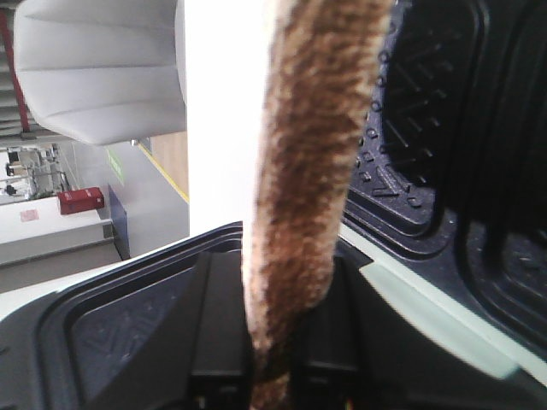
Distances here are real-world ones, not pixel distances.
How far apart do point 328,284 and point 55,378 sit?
0.505ft

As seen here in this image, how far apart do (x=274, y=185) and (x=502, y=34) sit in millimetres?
115

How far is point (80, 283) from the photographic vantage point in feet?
0.765

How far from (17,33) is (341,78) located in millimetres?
1458

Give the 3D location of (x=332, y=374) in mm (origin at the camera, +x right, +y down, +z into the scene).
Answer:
(11, 34, 76)

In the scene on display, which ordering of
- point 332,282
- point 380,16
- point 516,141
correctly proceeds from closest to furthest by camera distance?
1. point 380,16
2. point 332,282
3. point 516,141

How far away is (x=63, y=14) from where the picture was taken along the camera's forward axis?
47.00 inches

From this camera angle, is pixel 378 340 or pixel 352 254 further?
pixel 352 254

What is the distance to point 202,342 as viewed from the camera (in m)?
0.078

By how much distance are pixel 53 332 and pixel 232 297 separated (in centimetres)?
15.8

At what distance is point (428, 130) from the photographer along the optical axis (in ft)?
0.575

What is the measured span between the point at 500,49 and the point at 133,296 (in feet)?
0.671

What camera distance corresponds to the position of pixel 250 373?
0.245 ft

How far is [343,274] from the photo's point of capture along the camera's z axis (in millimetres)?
100

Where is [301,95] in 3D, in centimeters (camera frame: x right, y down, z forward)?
(0.4, -1.5, 6.9)

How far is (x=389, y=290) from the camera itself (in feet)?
0.652

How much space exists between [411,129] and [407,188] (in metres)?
0.027

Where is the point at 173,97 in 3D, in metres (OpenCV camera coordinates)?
(-0.335, -0.292, 1.392)

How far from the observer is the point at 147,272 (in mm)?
241

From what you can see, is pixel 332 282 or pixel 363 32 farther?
pixel 332 282

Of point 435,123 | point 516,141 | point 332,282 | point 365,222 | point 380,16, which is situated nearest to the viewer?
point 380,16

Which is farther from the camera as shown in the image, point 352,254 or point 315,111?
point 352,254

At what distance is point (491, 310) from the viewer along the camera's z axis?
6.53 inches
